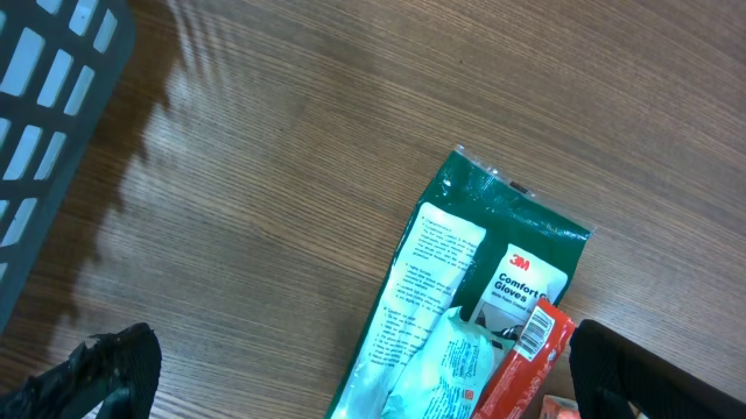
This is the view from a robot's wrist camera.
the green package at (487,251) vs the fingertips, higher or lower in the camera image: higher
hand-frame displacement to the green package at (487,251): 82 millimetres right; 74 millimetres down; 160 millimetres forward
